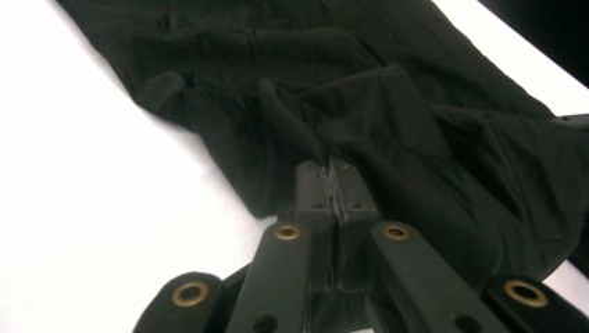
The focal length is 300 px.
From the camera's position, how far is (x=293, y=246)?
0.220 feet

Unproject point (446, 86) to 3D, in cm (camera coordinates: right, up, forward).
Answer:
(11.9, 6.3, 23.5)

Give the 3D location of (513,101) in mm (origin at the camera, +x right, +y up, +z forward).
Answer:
(187, 55, 255)

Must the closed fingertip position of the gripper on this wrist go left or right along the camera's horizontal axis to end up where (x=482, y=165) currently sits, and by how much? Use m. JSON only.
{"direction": "right", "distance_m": 0.086}

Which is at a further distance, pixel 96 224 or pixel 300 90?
pixel 300 90

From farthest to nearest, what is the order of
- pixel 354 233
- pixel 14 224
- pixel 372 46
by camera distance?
1. pixel 372 46
2. pixel 14 224
3. pixel 354 233

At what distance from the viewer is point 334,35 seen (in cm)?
20.3

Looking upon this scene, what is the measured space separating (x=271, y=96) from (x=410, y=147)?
7.0 centimetres

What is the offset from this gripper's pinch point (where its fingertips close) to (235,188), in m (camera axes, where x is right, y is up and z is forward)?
(-0.035, -0.002, 0.018)

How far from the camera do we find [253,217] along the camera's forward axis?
129 mm

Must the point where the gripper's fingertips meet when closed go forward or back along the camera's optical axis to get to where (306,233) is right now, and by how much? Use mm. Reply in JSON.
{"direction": "back", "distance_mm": 42}

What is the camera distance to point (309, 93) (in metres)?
0.15

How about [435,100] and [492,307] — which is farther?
[435,100]

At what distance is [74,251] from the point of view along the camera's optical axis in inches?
4.27

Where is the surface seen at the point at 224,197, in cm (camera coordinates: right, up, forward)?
(-3.2, -1.4, 13.7)

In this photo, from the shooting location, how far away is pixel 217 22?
18.3cm

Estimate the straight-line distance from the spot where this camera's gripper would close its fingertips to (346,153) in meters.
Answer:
0.03

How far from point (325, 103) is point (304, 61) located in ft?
0.17

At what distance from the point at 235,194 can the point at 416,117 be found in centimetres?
9.7

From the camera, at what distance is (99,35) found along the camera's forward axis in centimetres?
15.2

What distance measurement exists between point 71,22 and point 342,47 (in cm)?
15.7

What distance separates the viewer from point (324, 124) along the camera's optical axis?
0.15 meters

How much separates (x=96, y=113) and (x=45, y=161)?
0.03 metres

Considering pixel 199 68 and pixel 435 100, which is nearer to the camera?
pixel 199 68

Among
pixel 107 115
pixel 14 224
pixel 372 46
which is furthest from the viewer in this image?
pixel 372 46

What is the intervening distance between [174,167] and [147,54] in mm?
65

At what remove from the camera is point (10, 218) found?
4.21 inches
